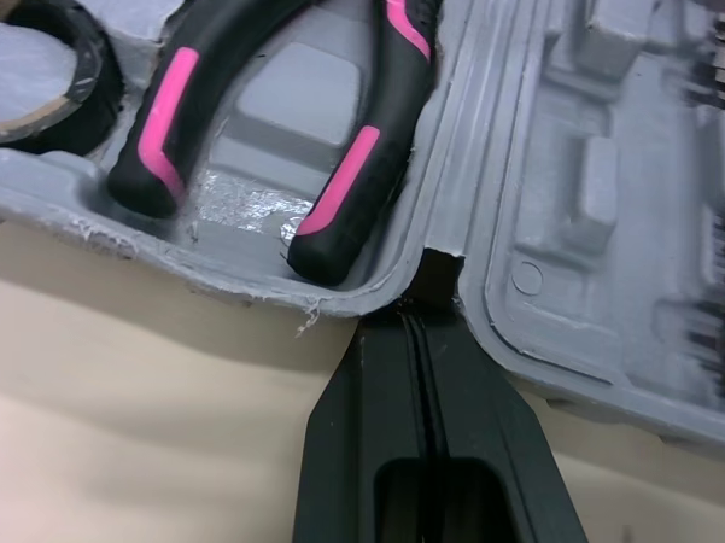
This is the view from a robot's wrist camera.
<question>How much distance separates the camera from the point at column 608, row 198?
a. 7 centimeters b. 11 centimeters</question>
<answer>b. 11 centimeters</answer>
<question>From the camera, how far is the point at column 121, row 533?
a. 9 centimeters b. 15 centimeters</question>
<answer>a. 9 centimeters</answer>
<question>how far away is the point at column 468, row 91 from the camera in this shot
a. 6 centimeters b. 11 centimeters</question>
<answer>b. 11 centimeters</answer>
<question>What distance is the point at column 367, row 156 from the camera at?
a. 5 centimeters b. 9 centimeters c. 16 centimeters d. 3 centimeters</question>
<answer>b. 9 centimeters</answer>
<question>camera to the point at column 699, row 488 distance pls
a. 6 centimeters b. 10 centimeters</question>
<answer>b. 10 centimeters</answer>
